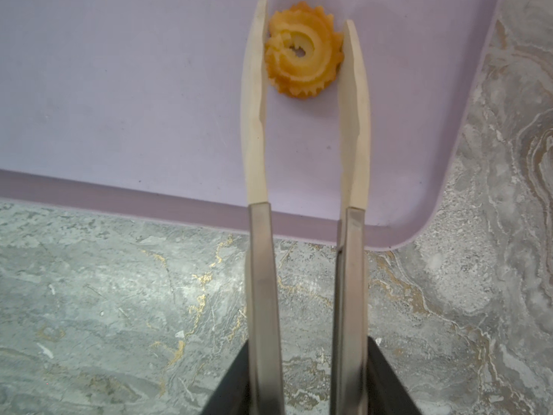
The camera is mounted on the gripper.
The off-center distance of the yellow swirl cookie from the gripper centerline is 0.9 centimeters left.
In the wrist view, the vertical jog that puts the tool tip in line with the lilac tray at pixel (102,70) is 8.8 centimeters up.
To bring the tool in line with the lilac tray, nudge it left.
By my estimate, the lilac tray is 12.4 centimeters from the camera.
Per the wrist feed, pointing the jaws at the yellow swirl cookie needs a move up.
